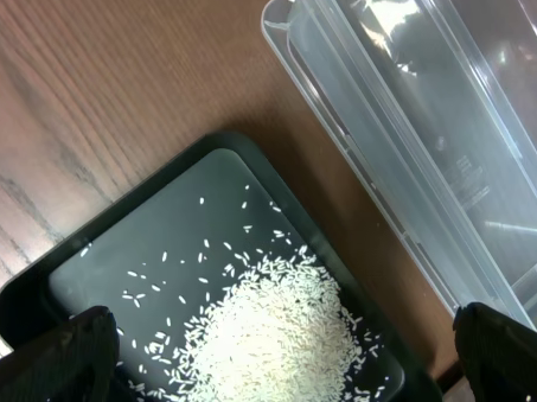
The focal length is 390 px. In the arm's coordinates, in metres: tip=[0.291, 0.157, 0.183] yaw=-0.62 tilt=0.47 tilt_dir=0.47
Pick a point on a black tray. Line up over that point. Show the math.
Black tray: pixel (71, 281)
Spot straight below the gripper: (222, 225)
Error right in the image ≈ -0.103 m
Error up in the image ≈ -0.037 m
Image right, in the arm's axes = (cos(yaw), sin(yaw)) = (cos(-0.62), sin(-0.62)) = (0.814, -0.581)
Image up, in the arm's axes = (-sin(yaw), cos(yaw)) = (0.581, 0.814)
Move = error right × image right + error up × image up = -0.103 × (0.814, -0.581) + (-0.037) × (0.581, 0.814) = (-0.105, 0.030) m
New position = tip + move = (0.291, 0.157) + (-0.105, 0.030) = (0.186, 0.187) m
Distance to move = √((-0.105)² + 0.030²) = 0.109 m
Lined up already (within 0.02 m)? 0.109 ≥ 0.02, so no
